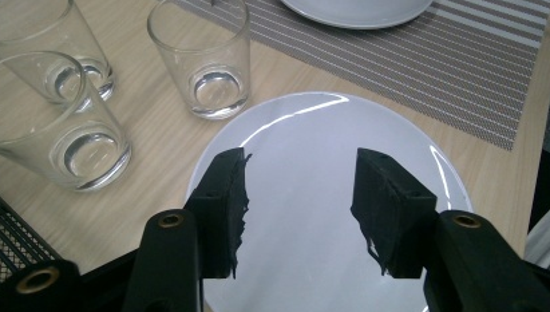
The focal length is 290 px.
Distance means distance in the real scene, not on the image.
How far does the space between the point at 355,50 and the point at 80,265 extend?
12.45 inches

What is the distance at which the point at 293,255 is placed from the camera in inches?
8.15

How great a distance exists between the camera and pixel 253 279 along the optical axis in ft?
0.645

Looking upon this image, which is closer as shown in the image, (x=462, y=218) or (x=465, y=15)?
(x=462, y=218)

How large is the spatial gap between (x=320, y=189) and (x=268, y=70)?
14.0 cm

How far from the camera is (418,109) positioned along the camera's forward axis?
0.902ft

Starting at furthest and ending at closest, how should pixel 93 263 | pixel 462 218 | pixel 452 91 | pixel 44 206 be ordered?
pixel 452 91, pixel 44 206, pixel 93 263, pixel 462 218

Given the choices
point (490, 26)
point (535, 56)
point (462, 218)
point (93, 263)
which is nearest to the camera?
point (462, 218)

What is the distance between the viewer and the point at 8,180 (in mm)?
242

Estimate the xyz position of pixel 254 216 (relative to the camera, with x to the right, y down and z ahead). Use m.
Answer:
(-0.015, 0.046, 0.220)

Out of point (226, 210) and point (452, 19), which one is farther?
point (452, 19)

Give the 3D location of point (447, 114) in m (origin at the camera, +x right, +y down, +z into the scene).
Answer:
(0.163, -0.039, 0.272)

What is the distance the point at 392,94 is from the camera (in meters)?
0.283

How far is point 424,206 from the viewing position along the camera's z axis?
0.239ft

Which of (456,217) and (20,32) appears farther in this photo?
(20,32)

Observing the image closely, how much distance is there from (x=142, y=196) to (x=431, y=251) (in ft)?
0.714

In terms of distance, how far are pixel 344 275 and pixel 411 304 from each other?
0.145 feet

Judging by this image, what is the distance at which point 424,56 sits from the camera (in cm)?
30.8

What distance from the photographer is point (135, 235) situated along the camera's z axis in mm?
220

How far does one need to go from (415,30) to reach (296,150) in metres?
0.214

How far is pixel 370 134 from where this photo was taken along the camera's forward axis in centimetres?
24.9

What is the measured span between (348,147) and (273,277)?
12.2cm

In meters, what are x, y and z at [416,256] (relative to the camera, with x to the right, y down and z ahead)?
(0.038, 0.027, 0.077)
